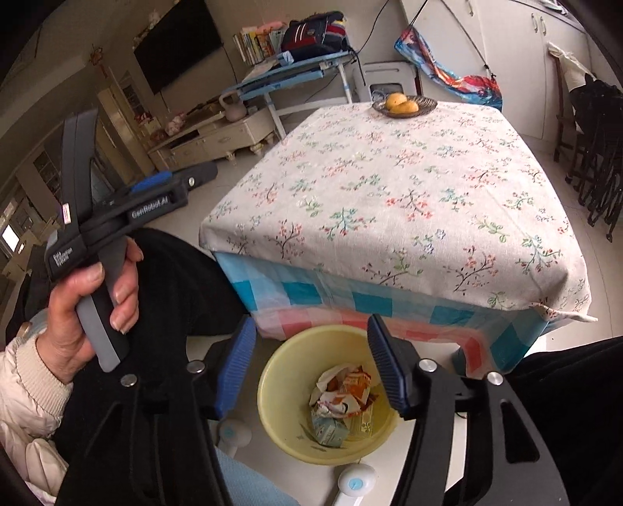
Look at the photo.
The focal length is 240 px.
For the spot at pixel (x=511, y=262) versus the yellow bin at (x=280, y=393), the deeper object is the yellow bin at (x=280, y=393).
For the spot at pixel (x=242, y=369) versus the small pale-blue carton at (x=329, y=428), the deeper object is the small pale-blue carton at (x=329, y=428).
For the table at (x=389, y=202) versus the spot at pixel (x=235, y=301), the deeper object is the spot at pixel (x=235, y=301).
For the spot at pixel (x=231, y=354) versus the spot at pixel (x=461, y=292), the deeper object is the spot at pixel (x=461, y=292).
